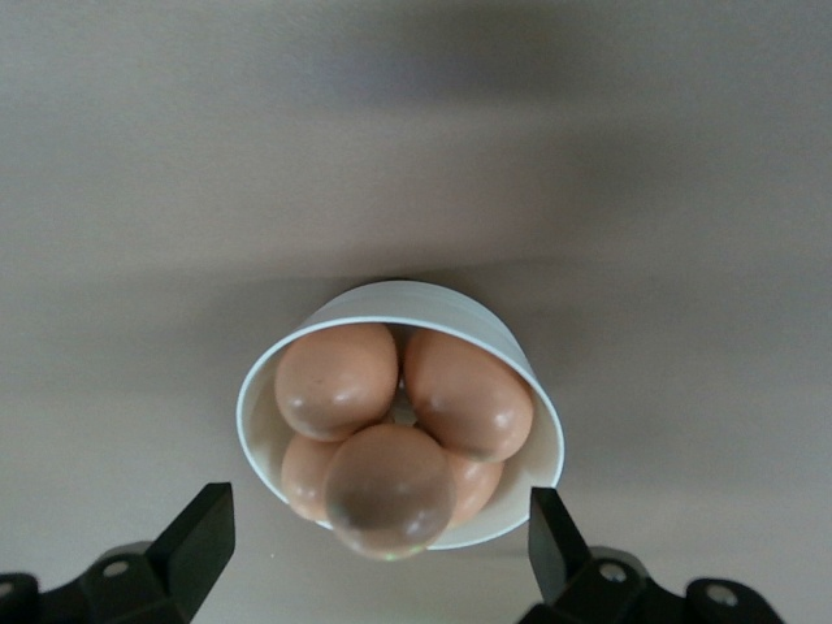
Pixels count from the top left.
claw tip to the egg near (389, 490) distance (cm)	1.1
